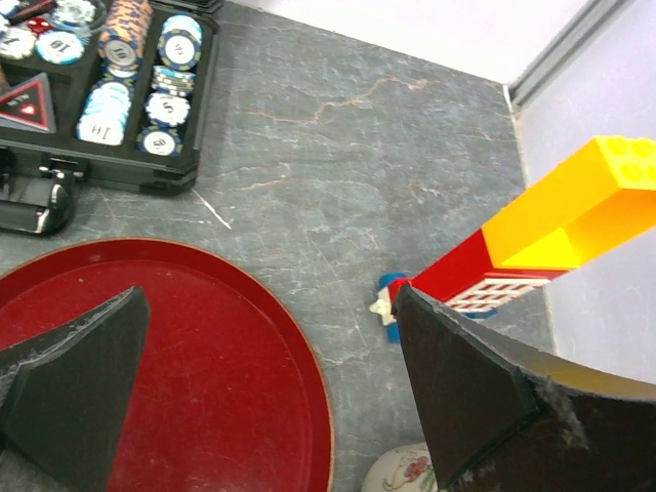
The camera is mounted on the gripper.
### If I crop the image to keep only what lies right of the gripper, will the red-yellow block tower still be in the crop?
yes

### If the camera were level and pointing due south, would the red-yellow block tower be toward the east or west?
west

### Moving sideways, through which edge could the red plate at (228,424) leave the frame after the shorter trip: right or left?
left

